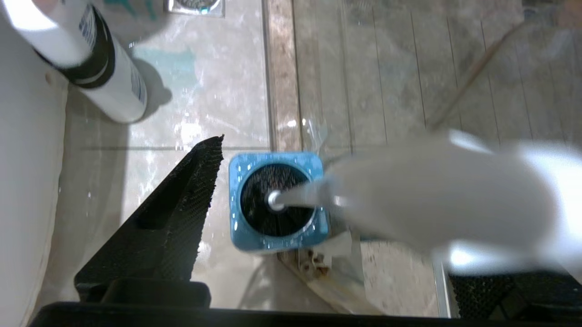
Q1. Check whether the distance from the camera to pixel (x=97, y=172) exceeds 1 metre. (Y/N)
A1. N

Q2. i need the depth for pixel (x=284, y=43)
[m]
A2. 0.480

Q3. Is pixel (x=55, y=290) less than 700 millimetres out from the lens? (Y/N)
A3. Y

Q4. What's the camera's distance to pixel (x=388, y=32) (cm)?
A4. 56.3

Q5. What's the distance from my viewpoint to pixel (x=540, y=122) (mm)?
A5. 616

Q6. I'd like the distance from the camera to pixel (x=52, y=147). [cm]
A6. 39.9

